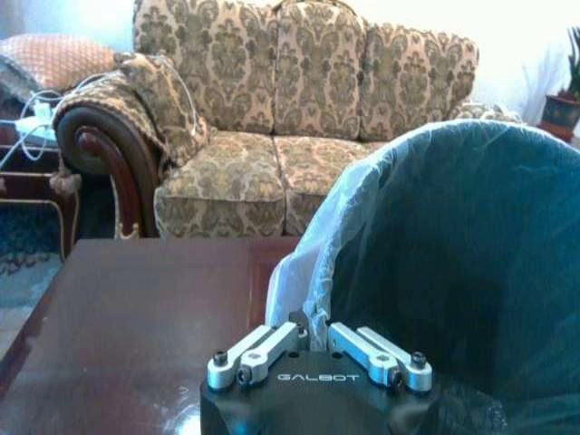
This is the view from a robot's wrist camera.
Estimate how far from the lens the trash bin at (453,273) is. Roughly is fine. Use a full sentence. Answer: Along the camera's viewing axis, the trash bin at (453,273) is 30 cm out.
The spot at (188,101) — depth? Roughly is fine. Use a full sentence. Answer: The camera sees the spot at (188,101) at a depth of 140 cm.
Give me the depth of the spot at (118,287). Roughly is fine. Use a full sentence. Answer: The spot at (118,287) is at a depth of 65 cm.
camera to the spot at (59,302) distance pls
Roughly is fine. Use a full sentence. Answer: The spot at (59,302) has a depth from the camera of 61 cm.
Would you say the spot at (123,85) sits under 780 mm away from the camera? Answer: no
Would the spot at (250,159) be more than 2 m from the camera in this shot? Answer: no
